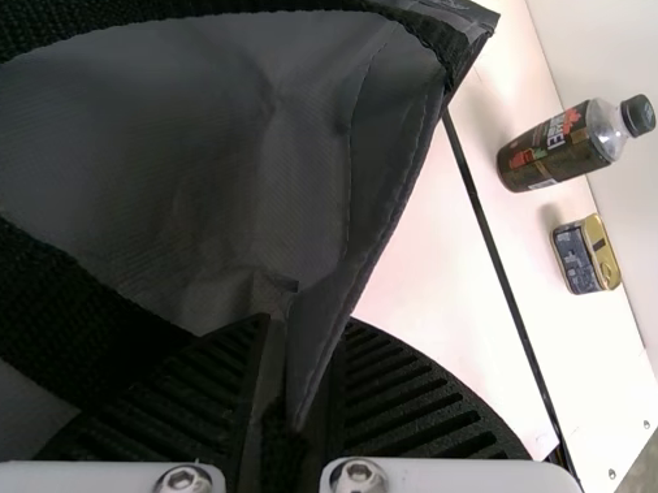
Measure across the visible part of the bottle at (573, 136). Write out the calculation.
Actual span ≈ 7.1 cm
Opposite edges: (562, 113), (590, 170)
Apparent span = √((590 − 562)² + (170 − 113)²) = 64 px
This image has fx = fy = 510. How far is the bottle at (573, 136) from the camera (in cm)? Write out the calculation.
Depth = focal length × actual span ÷ apparent span = 510 × 7.1 ÷ 64 = 56.6 cm
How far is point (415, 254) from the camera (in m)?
0.491
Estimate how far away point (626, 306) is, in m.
0.763
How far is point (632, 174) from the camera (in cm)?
73.0
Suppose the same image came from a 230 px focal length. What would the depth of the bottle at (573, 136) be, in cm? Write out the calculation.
Depth = focal length × actual span ÷ apparent span = 230 × 7.1 ÷ 64 = 25.5 cm
